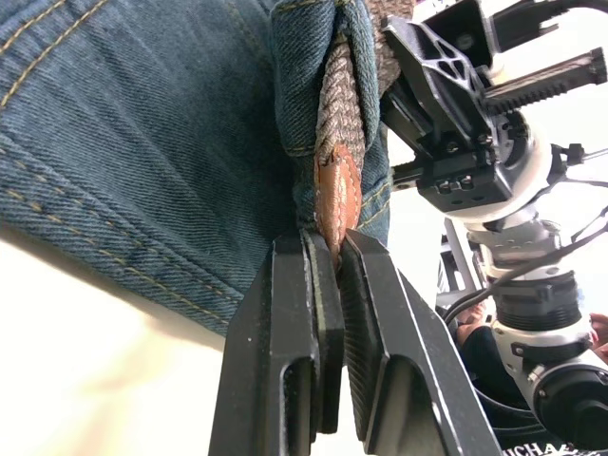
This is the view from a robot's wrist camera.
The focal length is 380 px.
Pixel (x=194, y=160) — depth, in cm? 11.6 cm
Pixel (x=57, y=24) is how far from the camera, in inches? 3.5 in
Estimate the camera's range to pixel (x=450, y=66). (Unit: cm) 13.0 cm
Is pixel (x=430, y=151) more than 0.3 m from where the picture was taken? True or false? false
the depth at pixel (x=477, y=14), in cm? 16.9 cm
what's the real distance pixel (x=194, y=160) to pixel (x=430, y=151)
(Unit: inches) 4.1 in
